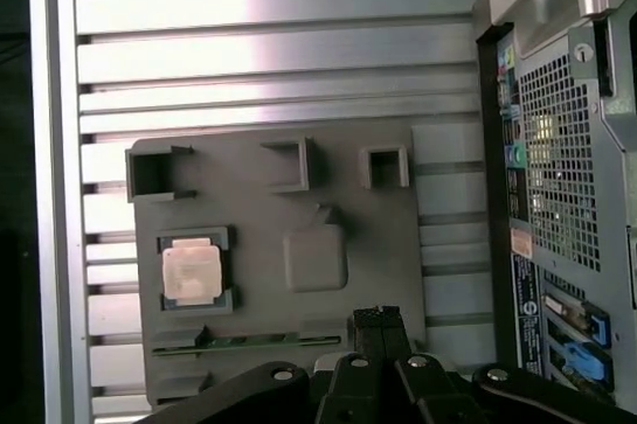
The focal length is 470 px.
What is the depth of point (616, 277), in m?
0.207
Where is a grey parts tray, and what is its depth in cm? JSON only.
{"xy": [289, 265], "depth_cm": 22.0}
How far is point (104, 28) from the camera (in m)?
0.370
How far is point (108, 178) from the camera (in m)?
0.366
